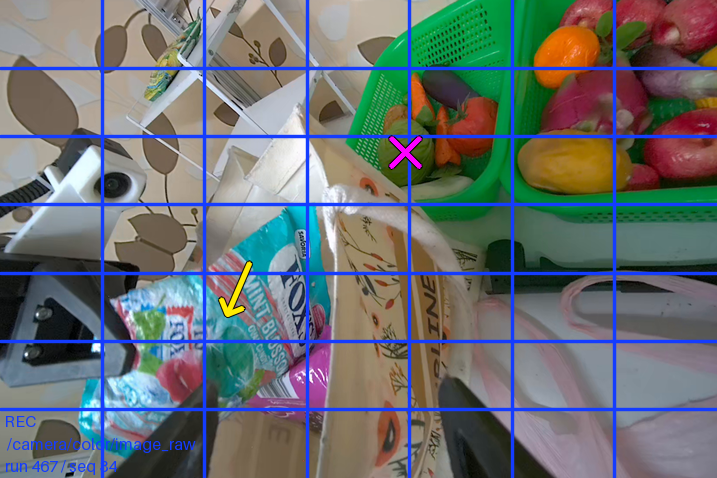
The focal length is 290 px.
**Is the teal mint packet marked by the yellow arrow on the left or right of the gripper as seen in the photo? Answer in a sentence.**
I'm going with left.

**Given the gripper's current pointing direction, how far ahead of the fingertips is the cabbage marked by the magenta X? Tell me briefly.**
0.363 meters along the approach axis.

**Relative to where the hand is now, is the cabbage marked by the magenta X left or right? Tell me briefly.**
Should be right.

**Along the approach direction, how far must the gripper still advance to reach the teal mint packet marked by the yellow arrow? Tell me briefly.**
Around 0.065 meters forward.

